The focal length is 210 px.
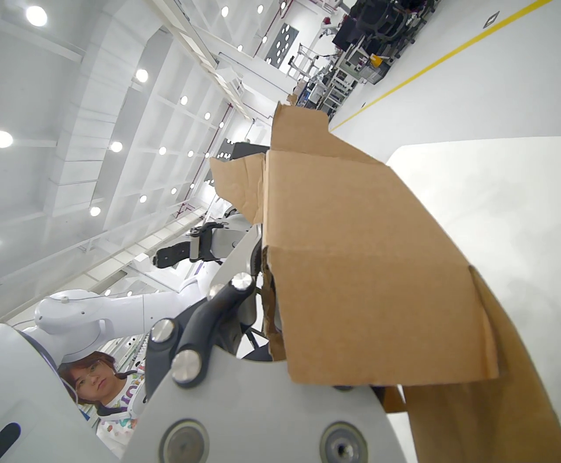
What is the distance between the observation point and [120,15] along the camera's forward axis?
2952mm

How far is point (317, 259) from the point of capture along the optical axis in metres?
0.070

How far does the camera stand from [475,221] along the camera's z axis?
9.88 inches

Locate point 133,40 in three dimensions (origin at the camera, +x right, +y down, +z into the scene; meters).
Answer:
(-2.525, -3.165, 3.358)

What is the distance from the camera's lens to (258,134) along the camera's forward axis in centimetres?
647.8

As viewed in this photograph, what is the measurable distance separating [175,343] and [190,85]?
20.754 ft

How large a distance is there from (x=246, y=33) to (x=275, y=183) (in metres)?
7.283

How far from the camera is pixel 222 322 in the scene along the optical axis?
72 mm

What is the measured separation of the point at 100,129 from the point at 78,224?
204.6 centimetres

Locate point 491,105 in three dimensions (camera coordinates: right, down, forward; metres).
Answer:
(1.105, -0.593, 0.961)

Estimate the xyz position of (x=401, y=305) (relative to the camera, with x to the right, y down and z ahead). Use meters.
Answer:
(0.039, 0.027, 0.063)

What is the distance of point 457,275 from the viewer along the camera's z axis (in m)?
0.069

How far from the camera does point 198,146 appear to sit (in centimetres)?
651.5

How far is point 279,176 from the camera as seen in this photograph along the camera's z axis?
10.4 cm

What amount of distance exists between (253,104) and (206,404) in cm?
699.8

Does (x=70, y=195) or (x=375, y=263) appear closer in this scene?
(x=375, y=263)

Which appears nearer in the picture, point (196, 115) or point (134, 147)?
point (134, 147)

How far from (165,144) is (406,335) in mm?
6315

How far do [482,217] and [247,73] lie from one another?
549.9 centimetres

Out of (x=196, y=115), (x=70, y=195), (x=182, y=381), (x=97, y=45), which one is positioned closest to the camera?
(x=182, y=381)

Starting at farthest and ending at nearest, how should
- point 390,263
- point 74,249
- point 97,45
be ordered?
point 74,249, point 97,45, point 390,263

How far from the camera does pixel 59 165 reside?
11.279ft
